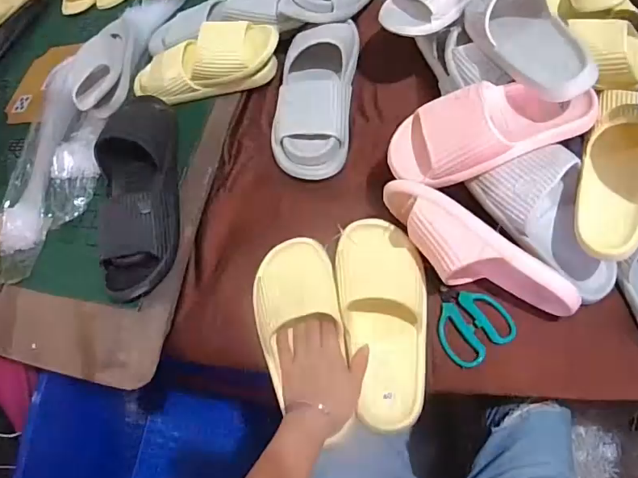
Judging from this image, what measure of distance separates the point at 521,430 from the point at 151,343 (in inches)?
19.21

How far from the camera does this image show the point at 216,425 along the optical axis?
99.0cm

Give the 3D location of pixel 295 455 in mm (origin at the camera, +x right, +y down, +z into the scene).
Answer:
(-24, 196, 422)

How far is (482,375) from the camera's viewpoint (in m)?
0.56

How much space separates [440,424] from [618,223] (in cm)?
66.8

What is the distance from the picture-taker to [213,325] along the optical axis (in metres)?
0.60

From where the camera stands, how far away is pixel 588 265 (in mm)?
555

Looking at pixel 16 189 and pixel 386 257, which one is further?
pixel 16 189

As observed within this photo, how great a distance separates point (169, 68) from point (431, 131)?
1.473 feet

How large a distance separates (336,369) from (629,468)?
2.553ft

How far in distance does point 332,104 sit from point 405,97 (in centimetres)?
13.3

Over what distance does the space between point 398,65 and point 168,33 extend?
41.3 cm

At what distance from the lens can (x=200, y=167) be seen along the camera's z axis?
0.71 metres

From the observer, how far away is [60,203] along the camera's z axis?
0.71 metres

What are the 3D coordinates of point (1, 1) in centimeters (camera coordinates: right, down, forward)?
(-84.3, -63.5, 100.6)

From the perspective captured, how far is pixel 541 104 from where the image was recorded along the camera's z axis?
52.8 cm

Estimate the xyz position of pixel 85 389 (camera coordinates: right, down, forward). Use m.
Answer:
(-0.418, 0.259, 0.782)

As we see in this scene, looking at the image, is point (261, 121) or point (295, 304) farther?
point (261, 121)

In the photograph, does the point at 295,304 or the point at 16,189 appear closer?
the point at 295,304

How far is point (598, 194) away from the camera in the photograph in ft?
1.63

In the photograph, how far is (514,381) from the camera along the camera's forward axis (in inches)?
21.55
